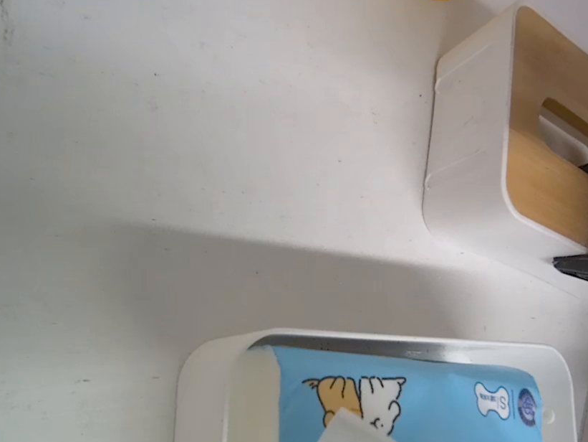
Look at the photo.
Is the camera more than 0.2 m away from the box at (465, 154)? (yes/no)
Answer: yes
What's the spatial distance between the box at (465, 154) and point (227, 30)? Use a full sentence.
Answer: Going straight from the box at (465, 154) to point (227, 30) covers 0.135 m.
How far does point (44, 35) lie from the point of view of this shot? Use a full sentence.
Answer: Along the camera's viewing axis, point (44, 35) is 0.207 m out.
As seen in the photo, which lies farther from the camera: point (75, 133) or point (227, 30)? Use a full sentence.
Answer: Of point (75, 133) and point (227, 30), the one farther from the camera is point (227, 30).
Checking: how far is point (406, 374) from my camera right now? Use a full sentence.
Answer: From the lens, point (406, 374) is about 0.167 m away.
